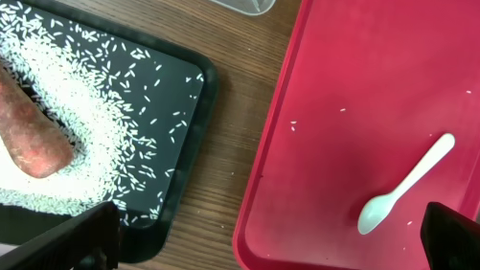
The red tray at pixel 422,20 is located 323 mm from the end effector's fingertips.
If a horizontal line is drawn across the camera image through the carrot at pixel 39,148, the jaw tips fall below it.
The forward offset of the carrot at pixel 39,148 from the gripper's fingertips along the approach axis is 122 mm.
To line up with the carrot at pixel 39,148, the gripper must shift left.
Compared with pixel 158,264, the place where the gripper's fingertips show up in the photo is higher.
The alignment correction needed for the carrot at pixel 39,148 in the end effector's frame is 175 mm left and 57 mm down.
